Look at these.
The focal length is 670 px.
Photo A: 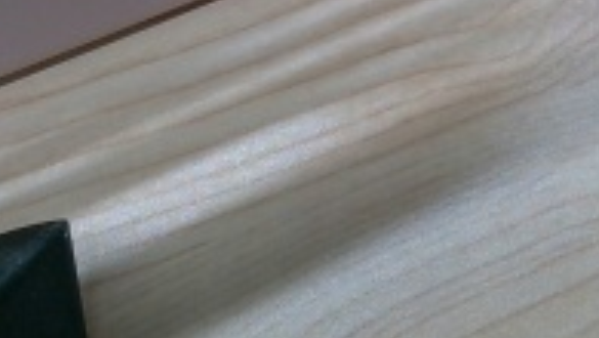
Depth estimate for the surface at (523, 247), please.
Estimated at 101 millimetres.
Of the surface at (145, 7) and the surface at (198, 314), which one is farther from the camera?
It would be the surface at (145, 7).
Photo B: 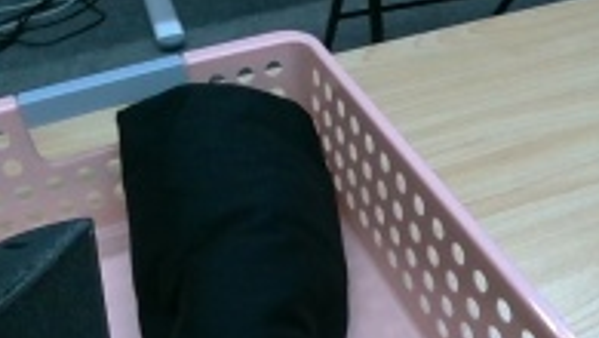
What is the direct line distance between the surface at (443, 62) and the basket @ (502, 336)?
Around 284 millimetres.
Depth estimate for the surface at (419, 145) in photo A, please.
The depth is 111 millimetres.
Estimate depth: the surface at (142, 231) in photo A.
The depth is 107 millimetres.
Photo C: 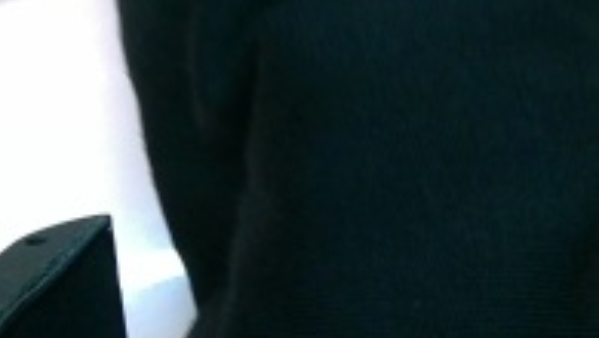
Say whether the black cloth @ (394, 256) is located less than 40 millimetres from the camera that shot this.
no
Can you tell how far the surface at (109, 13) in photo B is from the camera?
It's roughly 1934 millimetres from the lens.
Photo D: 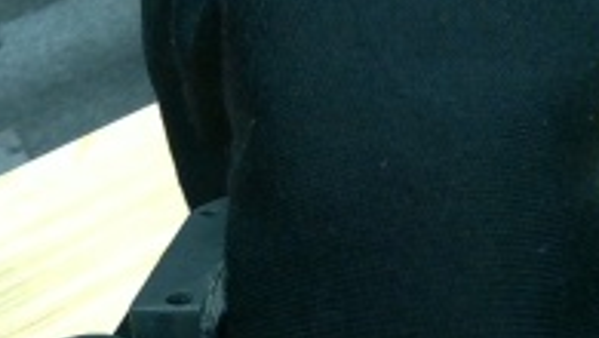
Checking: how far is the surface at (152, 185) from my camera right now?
The surface at (152, 185) sits about 381 millimetres away.
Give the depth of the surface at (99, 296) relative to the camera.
It's about 334 millimetres away.
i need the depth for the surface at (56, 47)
It's 1593 millimetres away.
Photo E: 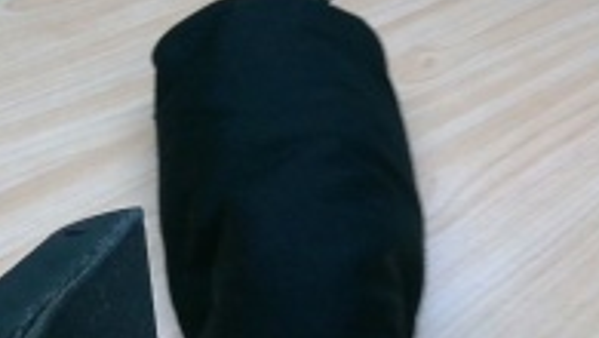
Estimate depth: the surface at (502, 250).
263 millimetres or so.
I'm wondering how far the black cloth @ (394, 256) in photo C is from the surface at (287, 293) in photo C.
Roughly 13 millimetres.
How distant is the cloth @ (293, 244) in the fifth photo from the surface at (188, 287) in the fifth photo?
It's about 48 millimetres.
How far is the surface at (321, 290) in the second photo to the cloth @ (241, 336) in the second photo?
It comes to 49 millimetres.
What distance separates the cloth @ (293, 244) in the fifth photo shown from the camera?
Depth: 184 millimetres.
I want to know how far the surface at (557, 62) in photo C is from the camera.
Its depth is about 76 millimetres.
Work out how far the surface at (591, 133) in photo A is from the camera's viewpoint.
110 millimetres or so.
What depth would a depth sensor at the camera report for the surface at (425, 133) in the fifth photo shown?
It's 312 millimetres away.
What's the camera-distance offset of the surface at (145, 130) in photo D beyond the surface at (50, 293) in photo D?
That's about 76 millimetres.
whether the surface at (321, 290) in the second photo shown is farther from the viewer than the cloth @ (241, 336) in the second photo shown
yes
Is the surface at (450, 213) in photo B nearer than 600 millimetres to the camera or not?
yes
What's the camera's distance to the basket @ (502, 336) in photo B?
About 232 millimetres from the camera.
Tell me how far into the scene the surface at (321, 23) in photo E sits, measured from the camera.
Its depth is about 267 millimetres.
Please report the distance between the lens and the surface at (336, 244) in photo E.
It's roughly 185 millimetres from the lens.
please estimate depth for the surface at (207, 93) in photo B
The camera is 334 millimetres from the surface at (207, 93) in photo B.
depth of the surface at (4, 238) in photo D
That's 366 millimetres.
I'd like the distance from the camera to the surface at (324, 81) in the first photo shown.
119 millimetres from the camera.
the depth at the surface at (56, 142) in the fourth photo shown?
I'd say 1380 millimetres.
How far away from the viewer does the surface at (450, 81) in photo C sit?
I'd estimate 73 millimetres.
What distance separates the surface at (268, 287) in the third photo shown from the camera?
I'd say 73 millimetres.
